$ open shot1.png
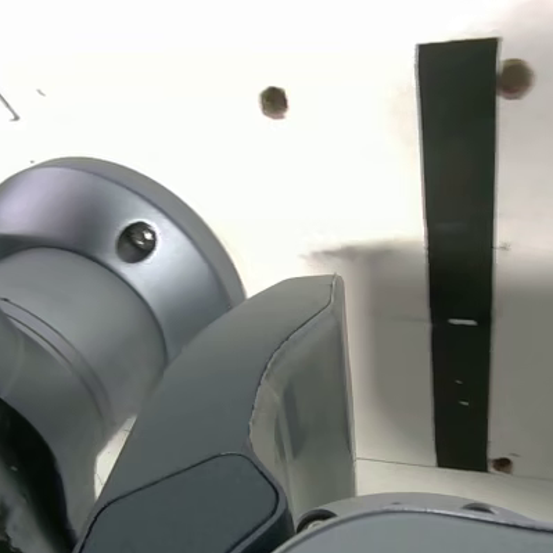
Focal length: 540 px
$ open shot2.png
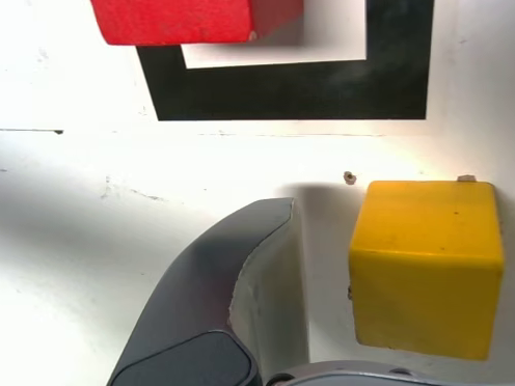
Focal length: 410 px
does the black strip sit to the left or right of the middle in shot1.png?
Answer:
right
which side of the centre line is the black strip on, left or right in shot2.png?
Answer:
right
